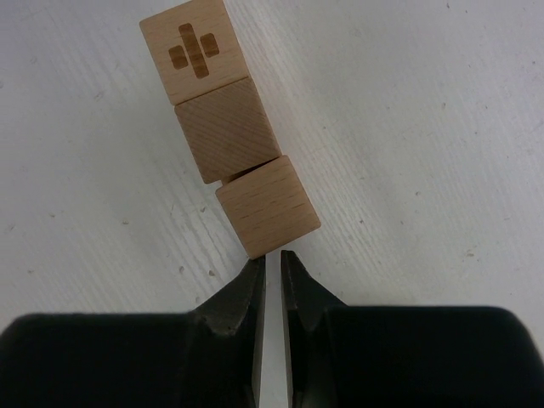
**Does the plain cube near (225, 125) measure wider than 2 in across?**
no

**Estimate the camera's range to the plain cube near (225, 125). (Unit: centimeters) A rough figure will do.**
Its depth is about 12 cm.

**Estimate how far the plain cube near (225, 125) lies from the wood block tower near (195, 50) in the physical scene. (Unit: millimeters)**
Roughly 27 mm in a straight line.

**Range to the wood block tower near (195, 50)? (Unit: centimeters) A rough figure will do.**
Looks like 11 cm.

